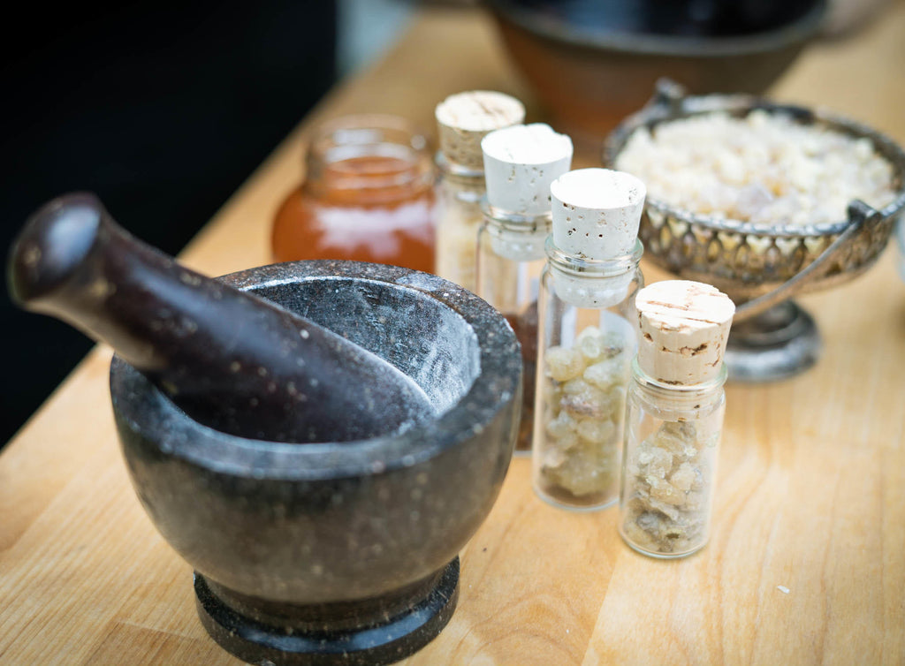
- how far away is the glass jar of honey from the camera in this shot
A: 87 centimeters B: 36 centimeters C: 136 centimeters D: 56 centimeters
- D
- Tell which is farther away: the cork stopper at (682, 330) or the bowl handle.
A: the cork stopper B: the bowl handle
- B
- The glass vial with resin at (587, 336) — how wide is it in reality? Round it.
- 3 centimeters
- I'd like to know the width of the glass jar of honey.
A: 2 centimeters B: 4 centimeters C: 7 centimeters D: 1 centimeter
- C
- So how long's the glass vial with resin at (587, 336)?
A: 10 centimeters B: 5 centimeters
- A
- Order the glass vial with resin at (587, 336) and the bowl pedestal foot at (773, 344) by distance to the camera: which is closest?
A: the glass vial with resin B: the bowl pedestal foot
- A
- How wide is the stone pestle at (206, 334) where the fingers would close on it? Round it.
- 3 centimeters
- teleop here, will the cork stopper at (682, 330) fit between the pads at 1 centimeter open?
A: No B: Yes
- A
